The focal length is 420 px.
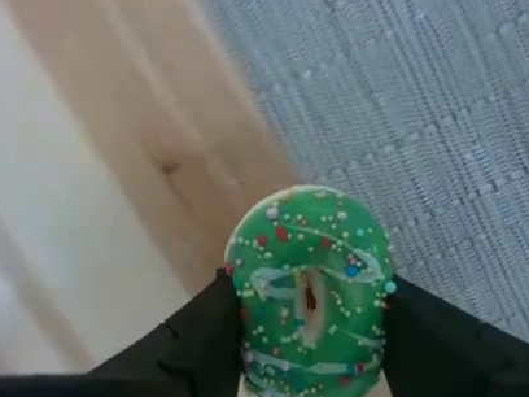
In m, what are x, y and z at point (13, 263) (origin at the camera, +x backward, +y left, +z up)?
(-0.114, 0.069, -0.018)

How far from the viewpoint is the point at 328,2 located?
98mm

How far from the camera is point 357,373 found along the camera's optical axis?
8.8cm

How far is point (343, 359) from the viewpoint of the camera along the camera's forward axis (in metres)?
0.09

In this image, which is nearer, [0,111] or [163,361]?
[163,361]

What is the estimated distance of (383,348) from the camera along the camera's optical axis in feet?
0.30

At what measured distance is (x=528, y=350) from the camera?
6.3 cm

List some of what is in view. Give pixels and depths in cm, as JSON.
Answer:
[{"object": "small green sprinkled donut", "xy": [308, 294], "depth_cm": 9.0}]

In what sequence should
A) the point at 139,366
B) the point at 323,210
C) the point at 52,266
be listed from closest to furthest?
the point at 139,366
the point at 323,210
the point at 52,266

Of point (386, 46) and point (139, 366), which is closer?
point (139, 366)

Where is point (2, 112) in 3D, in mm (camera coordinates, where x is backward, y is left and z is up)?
(-107, 66, 22)

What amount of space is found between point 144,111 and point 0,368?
87 millimetres

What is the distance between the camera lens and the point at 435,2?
0.10 metres

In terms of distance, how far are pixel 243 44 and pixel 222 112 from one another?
16 mm

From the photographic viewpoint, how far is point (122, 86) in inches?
4.11

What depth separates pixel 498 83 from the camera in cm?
9.9

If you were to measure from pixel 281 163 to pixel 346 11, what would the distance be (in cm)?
3.8

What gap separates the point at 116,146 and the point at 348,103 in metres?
0.06
